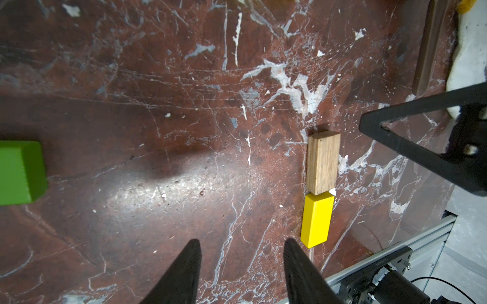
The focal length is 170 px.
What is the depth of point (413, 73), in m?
0.215
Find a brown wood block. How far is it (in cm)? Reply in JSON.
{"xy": [323, 143], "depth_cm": 16.5}
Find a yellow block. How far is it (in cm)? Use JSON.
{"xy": [318, 204], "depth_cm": 18.7}
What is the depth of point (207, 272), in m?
0.172
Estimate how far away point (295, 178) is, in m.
0.183
